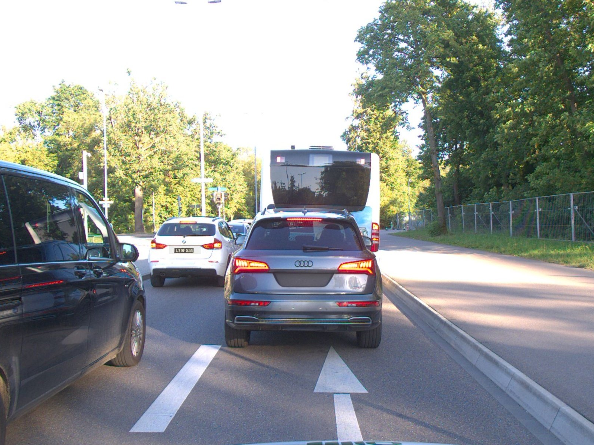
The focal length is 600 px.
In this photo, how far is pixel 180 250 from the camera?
43.3ft

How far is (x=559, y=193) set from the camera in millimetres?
24374

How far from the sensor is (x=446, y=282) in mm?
12619

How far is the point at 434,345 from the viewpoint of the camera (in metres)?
7.32

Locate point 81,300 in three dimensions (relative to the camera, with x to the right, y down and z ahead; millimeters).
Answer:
(-1631, 568, 4619)

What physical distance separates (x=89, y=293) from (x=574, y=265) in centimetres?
1355

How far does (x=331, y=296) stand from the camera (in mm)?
6520

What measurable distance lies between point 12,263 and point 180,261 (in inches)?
374

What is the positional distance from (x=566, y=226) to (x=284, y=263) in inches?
916

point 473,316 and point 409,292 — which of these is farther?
point 409,292

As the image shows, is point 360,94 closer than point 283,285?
No

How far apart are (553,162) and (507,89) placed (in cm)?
735

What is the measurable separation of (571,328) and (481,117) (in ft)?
112

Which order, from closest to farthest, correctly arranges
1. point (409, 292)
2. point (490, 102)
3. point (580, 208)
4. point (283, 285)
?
point (283, 285) → point (409, 292) → point (580, 208) → point (490, 102)

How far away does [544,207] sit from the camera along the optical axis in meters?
28.1

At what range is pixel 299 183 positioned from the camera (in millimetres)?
12310

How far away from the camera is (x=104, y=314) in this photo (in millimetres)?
5254

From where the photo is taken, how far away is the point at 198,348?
23.5 feet

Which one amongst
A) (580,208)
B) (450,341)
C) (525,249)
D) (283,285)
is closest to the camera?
(283,285)

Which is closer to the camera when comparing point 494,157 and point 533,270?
point 533,270

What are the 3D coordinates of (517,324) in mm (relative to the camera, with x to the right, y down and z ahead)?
(2855, 1260, 7646)

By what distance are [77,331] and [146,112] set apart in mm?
68624

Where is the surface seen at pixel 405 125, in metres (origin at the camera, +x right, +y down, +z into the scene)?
(8.04, -6.81, 44.05)
